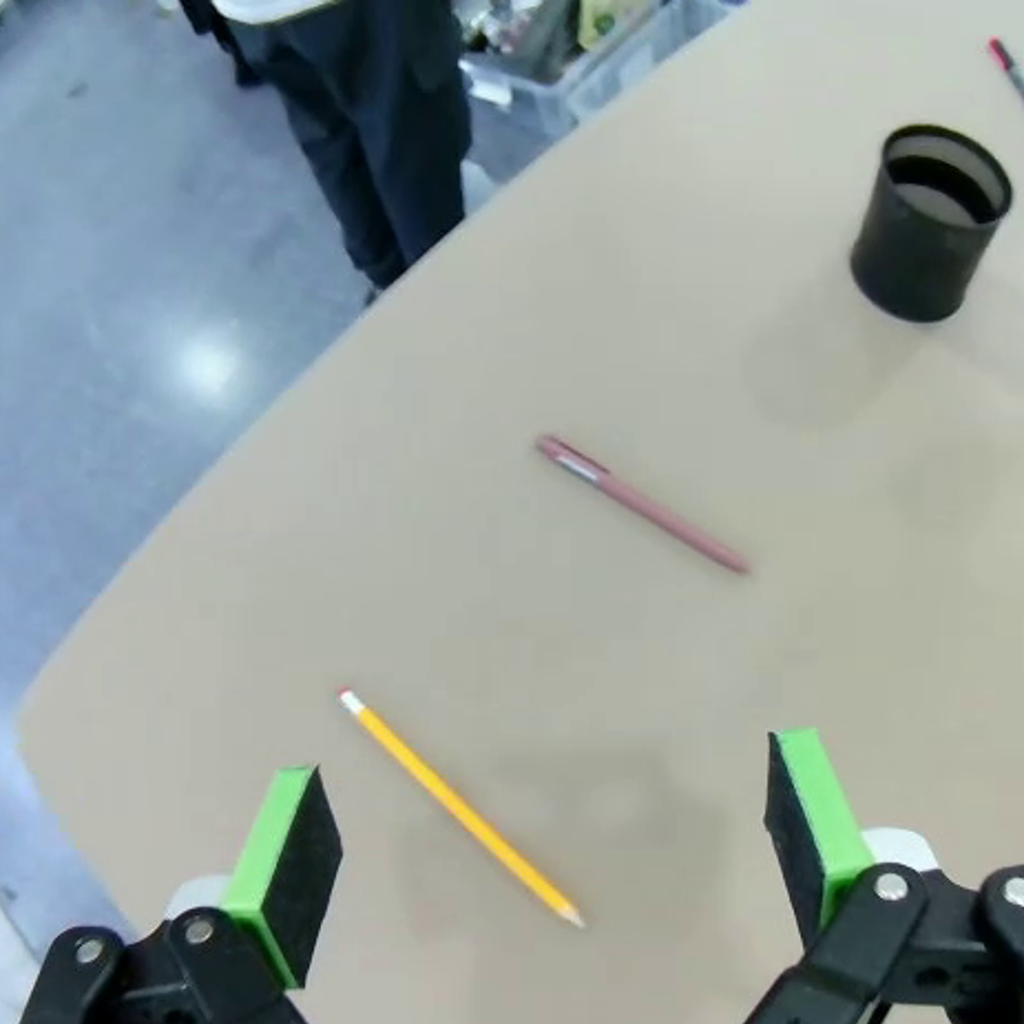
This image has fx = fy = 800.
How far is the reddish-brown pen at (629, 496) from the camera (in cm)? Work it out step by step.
True size ~ 14.3 cm
Edge pixels: (538, 438), (748, 572)
Apparent size = sqrt((748 - 538)**2 + (572 - 438)**2) = 249 px
Depth = focal length * true size / apparent size = 800 * 14.3 / 249 = 45.9 cm
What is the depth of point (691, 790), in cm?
40.1
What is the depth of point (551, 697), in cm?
42.5
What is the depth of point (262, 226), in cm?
174.7
